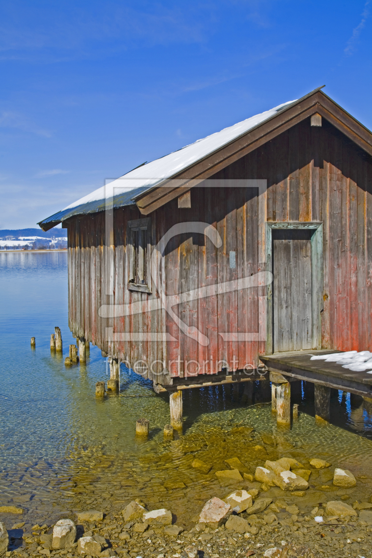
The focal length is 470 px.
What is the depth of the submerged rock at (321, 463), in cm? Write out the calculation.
Opposite edges: (310, 459), (330, 465)
Real span ≈ 33.7 cm
Span in pixels = √((330 - 310)² + (465 - 459)²) = 21 px
Distance = focal length × real span / span in pixels = 470 × 33.7 / 21 = 754.2 cm
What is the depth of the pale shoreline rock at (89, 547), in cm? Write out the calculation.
Opposite edges: (77, 548), (101, 548)
Real span ≈ 27.0 cm
Span in pixels = 101 - 77 = 24 px
Distance = focal length × real span / span in pixels = 470 × 27.0 / 24 = 528.8 cm
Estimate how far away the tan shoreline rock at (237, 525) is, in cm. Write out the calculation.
Opposite edges: (226, 520), (249, 530)
Real span ≈ 29.4 cm
Span in pixels = √((249 - 226)² + (530 - 520)²) = 25 px
Distance = focal length × real span / span in pixels = 470 × 29.4 / 25 = 552.7 cm
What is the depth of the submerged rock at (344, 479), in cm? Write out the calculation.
Opposite edges: (333, 480), (356, 480)
Real span ≈ 32.5 cm
Span in pixels = 356 - 333 = 23 px
Distance = focal length × real span / span in pixels = 470 × 32.5 / 23 = 664.1 cm
